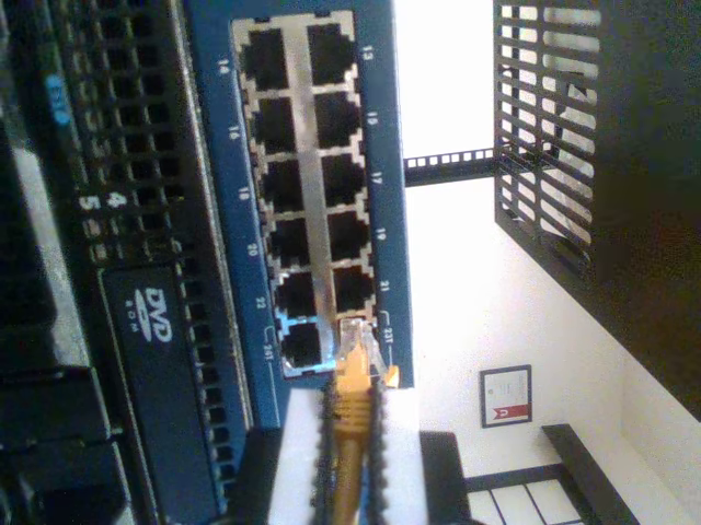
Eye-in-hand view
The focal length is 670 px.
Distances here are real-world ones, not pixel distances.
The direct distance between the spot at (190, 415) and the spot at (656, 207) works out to 27.0 centimetres.
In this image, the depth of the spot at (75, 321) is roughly 14.5 centimetres.
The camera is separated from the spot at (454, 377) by 455.1 centimetres.
